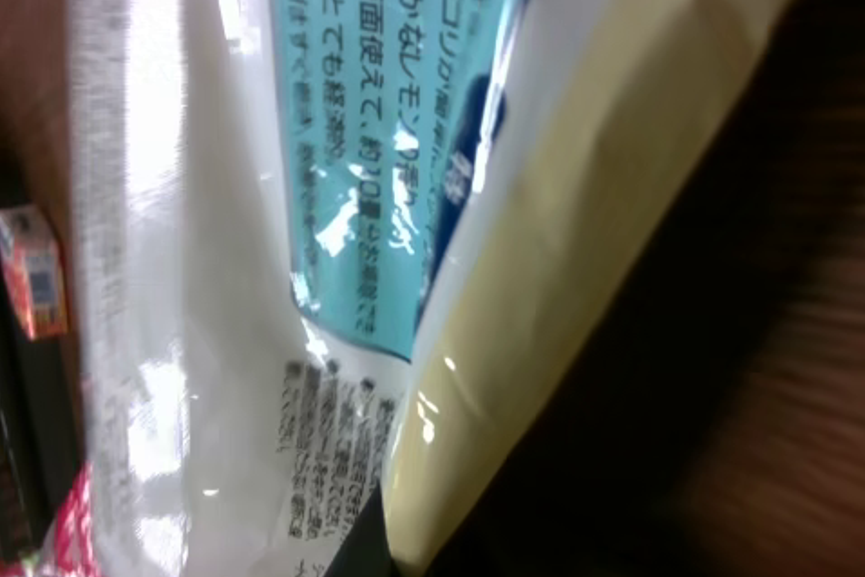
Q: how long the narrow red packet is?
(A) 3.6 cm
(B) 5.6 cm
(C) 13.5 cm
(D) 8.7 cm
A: D
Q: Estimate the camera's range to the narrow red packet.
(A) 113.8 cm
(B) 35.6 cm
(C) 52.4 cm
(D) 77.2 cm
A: B
